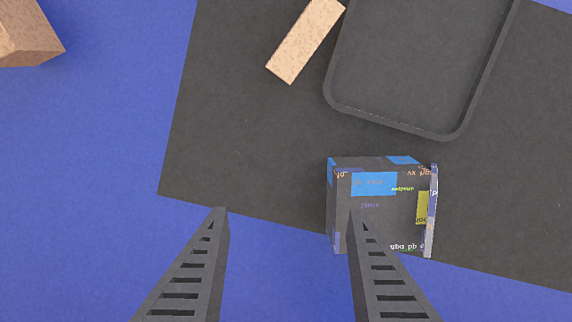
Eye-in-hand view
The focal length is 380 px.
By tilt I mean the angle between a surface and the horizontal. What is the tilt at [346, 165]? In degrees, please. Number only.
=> 90
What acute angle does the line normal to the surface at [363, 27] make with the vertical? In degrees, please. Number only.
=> 0
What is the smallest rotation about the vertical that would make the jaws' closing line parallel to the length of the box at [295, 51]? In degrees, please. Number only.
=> 54
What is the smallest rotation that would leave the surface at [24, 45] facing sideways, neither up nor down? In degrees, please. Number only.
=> 0
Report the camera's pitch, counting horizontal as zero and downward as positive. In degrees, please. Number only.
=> 74
